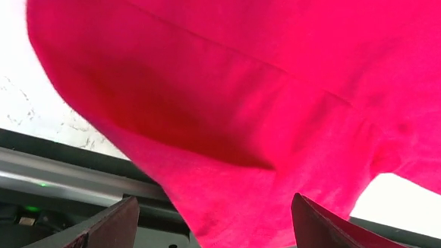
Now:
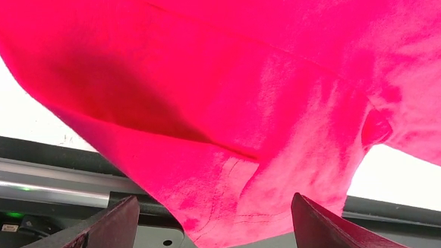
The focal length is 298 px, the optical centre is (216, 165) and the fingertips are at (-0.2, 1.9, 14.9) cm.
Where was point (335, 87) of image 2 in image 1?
[348, 117]
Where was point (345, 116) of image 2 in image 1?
[356, 144]
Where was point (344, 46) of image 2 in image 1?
[360, 79]
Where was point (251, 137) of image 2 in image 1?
[266, 156]
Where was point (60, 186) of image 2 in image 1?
[76, 184]
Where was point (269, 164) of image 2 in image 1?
[280, 182]
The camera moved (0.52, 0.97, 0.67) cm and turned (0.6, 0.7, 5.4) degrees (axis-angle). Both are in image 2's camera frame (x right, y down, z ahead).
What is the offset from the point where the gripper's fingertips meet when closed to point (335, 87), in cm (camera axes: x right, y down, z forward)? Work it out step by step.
Same point in image 1: (348, 117)
Lens distortion: small
Corrected for the turn = (348, 117) rotated by (-0.6, -0.7, -5.4) degrees = (339, 108)
Parallax in y = 108 - 87 = 21 px
Pixels from centre = 108 - 165 = -57 px
Depth = (focal length * move down - pixels from centre * move ahead) / parallax = (298 * 0.97 - (-57) * 0.67) / 21 = (289.06 - (-38.19)) / 21 = 327.25 / 21 = 15.6 cm
Right of the camera = (x - centre x) * depth / focal length = (335 - 216) * 15.6 / 298 = 6.2 cm
Down from the camera = (y - centre y) * depth / focal length = (87 - 165) * 15.6 / 298 = -4.1 cm
From the fingertips = (right, down, depth) - fingertips = (6.2, -4.1, 15.6) - (-0.2, 1.9, 14.9) = (6.4, -6.0, 0.7) cm
Between the fingers? no
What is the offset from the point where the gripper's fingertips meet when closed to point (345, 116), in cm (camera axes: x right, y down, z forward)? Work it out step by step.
Same point in image 1: (356, 144)
Lens distortion: small
Corrected for the turn = (356, 144) rotated by (-0.6, -0.7, -5.4) degrees = (349, 134)
Parallax in y = 134 - 116 = 18 px
Pixels from centre = 134 - 165 = -31 px
Depth = (focal length * move down - pixels from centre * move ahead) / parallax = (298 * 0.97 - (-31) * 0.67) / 18 = (289.06 - (-20.77)) / 18 = 309.83 / 18 = 17.2 cm
Right of the camera = (x - centre x) * depth / focal length = (345 - 216) * 17.2 / 298 = 7.4 cm
Down from the camera = (y - centre y) * depth / focal length = (116 - 165) * 17.2 / 298 = -2.8 cm
From the fingertips = (right, down, depth) - fingertips = (7.4, -2.8, 17.2) - (-0.2, 1.9, 14.9) = (7.6, -4.7, 2.3) cm
Between the fingers? no
